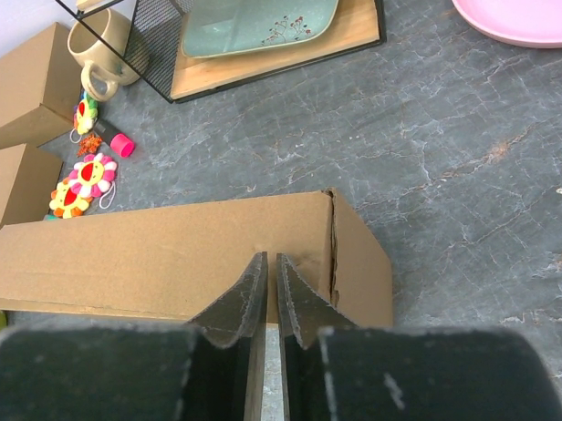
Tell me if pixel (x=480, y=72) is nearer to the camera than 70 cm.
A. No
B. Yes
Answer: B. Yes
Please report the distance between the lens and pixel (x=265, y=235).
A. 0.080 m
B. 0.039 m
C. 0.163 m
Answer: C. 0.163 m
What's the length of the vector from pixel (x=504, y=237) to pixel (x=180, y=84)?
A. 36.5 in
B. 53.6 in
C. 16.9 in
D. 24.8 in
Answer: C. 16.9 in
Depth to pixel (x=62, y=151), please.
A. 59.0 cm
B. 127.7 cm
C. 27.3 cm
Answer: A. 59.0 cm
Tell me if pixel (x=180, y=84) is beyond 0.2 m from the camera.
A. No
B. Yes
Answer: B. Yes
